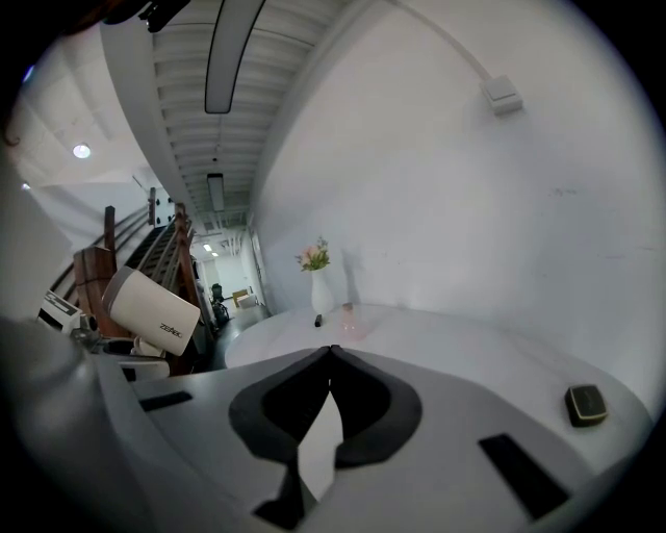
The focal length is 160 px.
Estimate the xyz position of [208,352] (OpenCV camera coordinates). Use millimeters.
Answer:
(-1747, 1184, 1706)

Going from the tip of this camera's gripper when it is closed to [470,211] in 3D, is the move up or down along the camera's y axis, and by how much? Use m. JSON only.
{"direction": "up", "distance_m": 0.202}

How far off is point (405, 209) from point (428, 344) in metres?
0.413

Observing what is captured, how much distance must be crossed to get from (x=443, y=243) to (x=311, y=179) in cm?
81.4

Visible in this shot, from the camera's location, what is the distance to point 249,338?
0.555 m

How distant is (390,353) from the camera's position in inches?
13.45

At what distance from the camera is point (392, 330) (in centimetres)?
43.9

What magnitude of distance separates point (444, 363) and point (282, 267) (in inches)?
66.12

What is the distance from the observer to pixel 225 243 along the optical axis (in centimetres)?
397.8

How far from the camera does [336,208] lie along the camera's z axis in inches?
30.15

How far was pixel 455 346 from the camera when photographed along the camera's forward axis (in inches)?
11.42

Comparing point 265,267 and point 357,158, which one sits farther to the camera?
point 265,267

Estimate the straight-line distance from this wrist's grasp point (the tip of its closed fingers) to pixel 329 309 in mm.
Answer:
596

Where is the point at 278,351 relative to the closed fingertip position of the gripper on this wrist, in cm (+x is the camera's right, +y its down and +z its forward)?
(-16.5, 20.9, 34.0)

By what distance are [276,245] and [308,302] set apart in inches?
32.73

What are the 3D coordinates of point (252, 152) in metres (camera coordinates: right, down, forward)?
(-1.052, -1.514, 1.642)

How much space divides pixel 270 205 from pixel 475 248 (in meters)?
1.869

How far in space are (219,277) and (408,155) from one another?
201.86 inches

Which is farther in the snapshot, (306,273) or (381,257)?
(306,273)

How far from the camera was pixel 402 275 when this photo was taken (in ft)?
1.806

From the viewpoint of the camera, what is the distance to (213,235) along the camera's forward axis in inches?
141.05

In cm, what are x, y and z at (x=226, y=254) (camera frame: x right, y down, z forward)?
(-315.5, -40.7, 411.7)

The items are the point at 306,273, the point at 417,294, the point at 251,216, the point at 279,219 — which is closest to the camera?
the point at 417,294

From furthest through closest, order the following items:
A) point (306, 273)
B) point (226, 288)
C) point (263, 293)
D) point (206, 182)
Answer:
point (226, 288) → point (263, 293) → point (206, 182) → point (306, 273)

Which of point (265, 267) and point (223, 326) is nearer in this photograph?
point (265, 267)

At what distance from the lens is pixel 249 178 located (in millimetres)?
2204

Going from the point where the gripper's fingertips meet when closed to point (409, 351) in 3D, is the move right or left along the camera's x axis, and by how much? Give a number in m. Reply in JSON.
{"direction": "right", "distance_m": 0.190}
